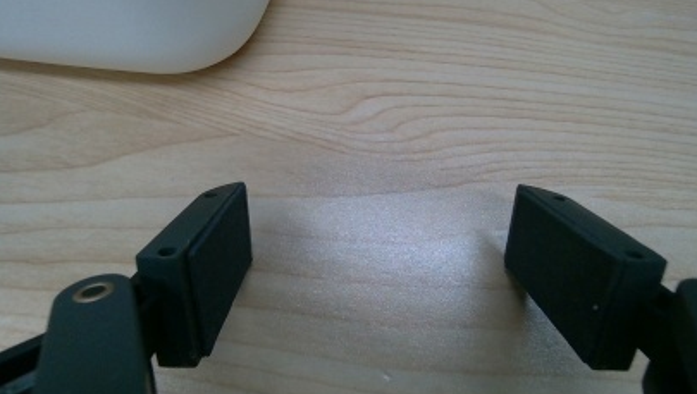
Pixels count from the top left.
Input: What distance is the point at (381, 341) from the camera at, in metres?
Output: 0.094 m.
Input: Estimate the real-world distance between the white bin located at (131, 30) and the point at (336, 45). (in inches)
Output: 2.7 in.
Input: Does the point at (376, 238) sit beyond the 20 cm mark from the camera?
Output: No.
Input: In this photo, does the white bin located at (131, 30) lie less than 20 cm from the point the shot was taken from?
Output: Yes.
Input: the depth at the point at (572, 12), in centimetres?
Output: 15.4 cm.
